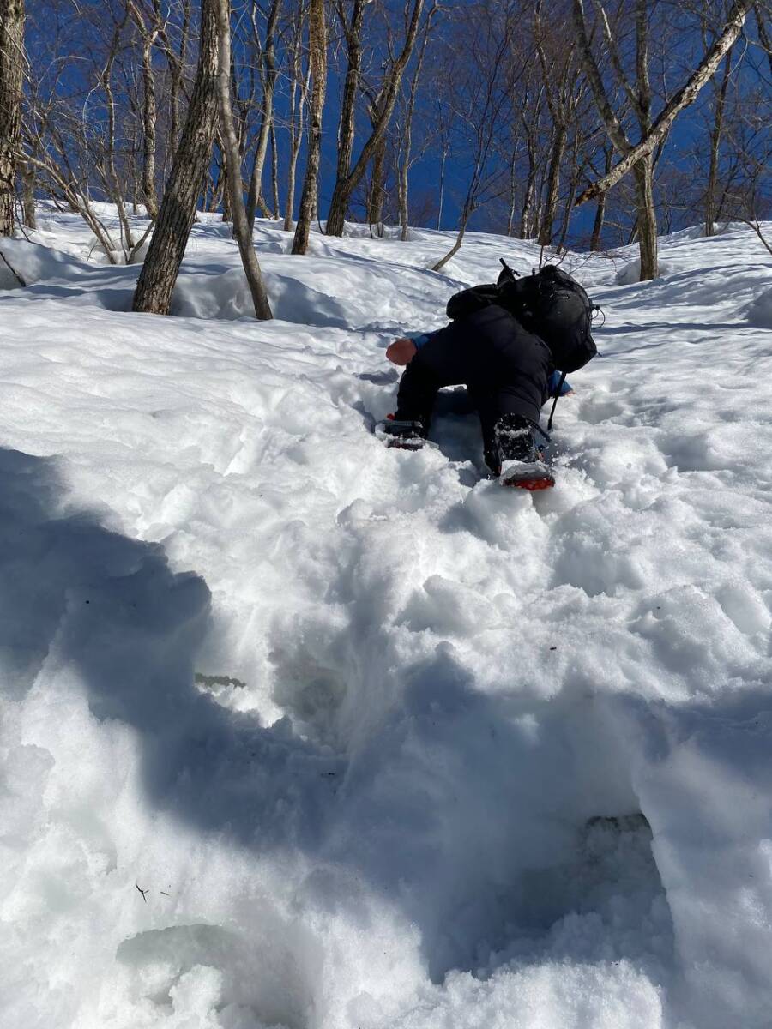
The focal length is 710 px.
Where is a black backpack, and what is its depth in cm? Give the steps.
Location: (539, 310)
Endpoints: (464, 289), (594, 341)
Apparent size = √((594 - 464)² + (341 - 289)²) = 140 px
Physical size ≈ 48.6 cm
Distance from the camera = focal length · physical size / apparent size = 710 · 48.6 / 140 = 246.5 cm
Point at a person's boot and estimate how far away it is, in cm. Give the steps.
Location: (521, 454)
Endpoints: (505, 415), (534, 489)
Apparent size = √((534 - 505)² + (489 - 415)²) = 79 px
Physical size ≈ 23.7 cm
Distance from the camera = focal length · physical size / apparent size = 710 · 23.7 / 79 = 213.0 cm
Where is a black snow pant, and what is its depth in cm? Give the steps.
Location: (483, 372)
Endpoints: (401, 382), (551, 362)
Apparent size = √((551 - 401)² + (382 - 362)²) = 151 px
Physical size ≈ 50.7 cm
Distance from the camera = focal length · physical size / apparent size = 710 · 50.7 / 151 = 238.4 cm
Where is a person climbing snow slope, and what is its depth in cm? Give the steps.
Location: (498, 367)
Endpoints: (416, 448), (568, 277)
Apparent size = √((568 - 416)² + (448 - 277)²) = 229 px
Physical size ≈ 78.0 cm
Distance from the camera = focal length · physical size / apparent size = 710 · 78.0 / 229 = 241.8 cm
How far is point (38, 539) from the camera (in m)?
1.566
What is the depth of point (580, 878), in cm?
123.1
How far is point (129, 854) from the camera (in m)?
1.212
